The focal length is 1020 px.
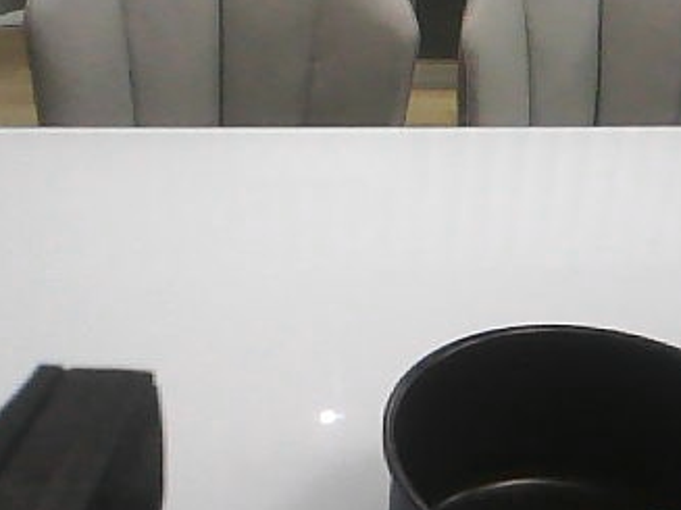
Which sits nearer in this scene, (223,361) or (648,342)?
(648,342)

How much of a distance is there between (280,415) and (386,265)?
0.614ft

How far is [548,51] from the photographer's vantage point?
1.381 m

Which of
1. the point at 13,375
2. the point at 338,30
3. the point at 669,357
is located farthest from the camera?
the point at 338,30

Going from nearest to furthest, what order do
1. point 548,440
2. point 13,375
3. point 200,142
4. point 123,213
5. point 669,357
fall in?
point 669,357
point 548,440
point 13,375
point 123,213
point 200,142

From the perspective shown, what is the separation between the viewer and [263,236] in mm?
739

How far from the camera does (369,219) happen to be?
0.770m

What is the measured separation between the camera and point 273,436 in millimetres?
531

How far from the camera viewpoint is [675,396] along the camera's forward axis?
0.443 metres

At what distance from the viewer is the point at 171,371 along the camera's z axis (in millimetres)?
583

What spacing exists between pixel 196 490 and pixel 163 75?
0.937 m

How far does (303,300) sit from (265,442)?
149mm

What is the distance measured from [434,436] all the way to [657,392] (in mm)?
102

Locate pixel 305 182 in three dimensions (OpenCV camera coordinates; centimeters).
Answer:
(-2.8, -5.9, 83.0)

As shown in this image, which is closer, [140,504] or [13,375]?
[140,504]

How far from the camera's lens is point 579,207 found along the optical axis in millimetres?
810

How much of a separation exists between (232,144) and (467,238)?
0.831ft

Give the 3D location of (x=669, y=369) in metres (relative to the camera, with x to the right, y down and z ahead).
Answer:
(0.145, 0.051, 0.441)

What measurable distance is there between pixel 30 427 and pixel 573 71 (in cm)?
138.4

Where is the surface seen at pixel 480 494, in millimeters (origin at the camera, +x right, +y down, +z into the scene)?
(66, 113, 486)

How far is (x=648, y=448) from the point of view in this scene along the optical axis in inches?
18.23

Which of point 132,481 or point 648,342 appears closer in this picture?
point 132,481

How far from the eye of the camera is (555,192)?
0.833 m
